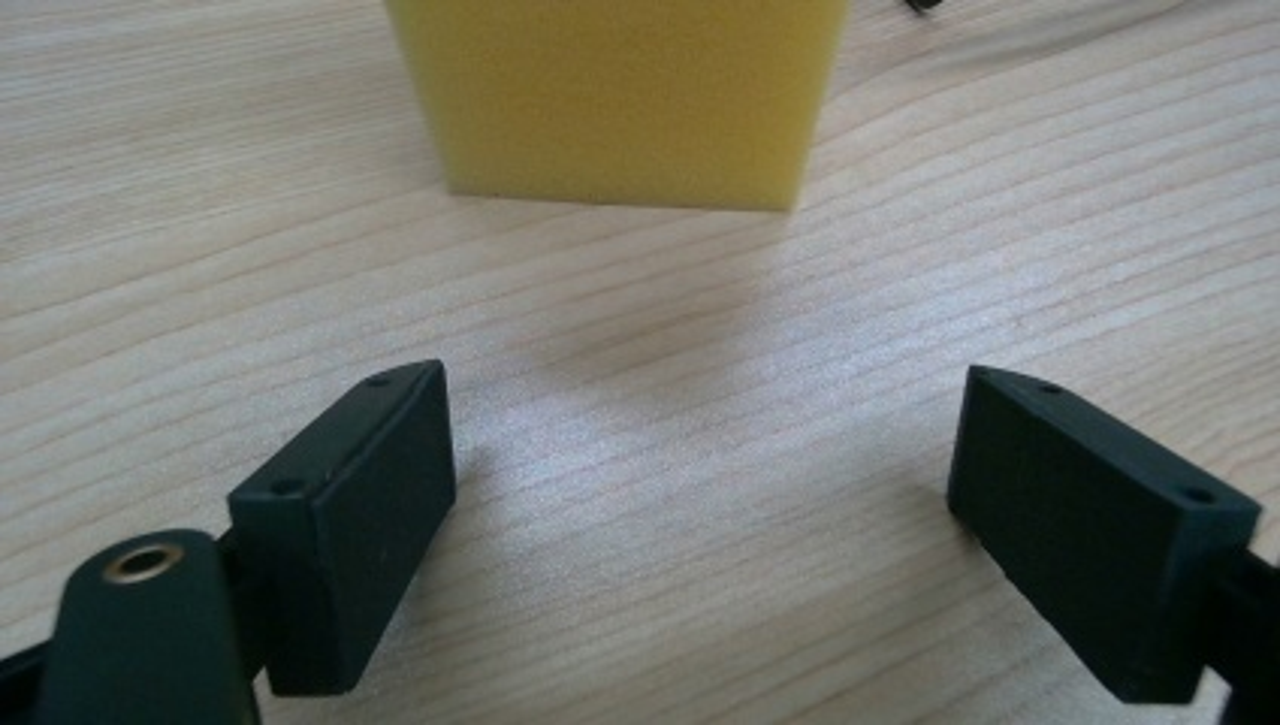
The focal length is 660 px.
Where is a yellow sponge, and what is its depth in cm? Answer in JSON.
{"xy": [611, 101], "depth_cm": 10.9}
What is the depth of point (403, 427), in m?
0.075
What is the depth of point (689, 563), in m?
0.098
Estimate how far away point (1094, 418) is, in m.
0.074
